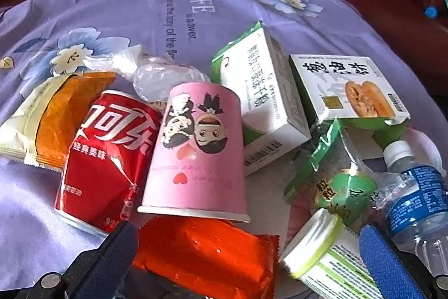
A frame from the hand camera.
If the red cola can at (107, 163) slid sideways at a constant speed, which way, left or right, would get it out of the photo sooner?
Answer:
left
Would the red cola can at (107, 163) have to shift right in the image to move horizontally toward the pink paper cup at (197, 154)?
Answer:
yes
